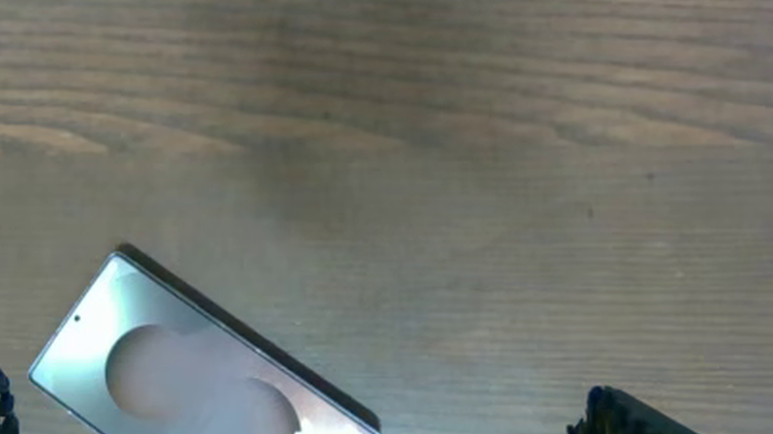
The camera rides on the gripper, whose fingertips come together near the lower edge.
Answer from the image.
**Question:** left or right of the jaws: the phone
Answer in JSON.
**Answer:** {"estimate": "left"}

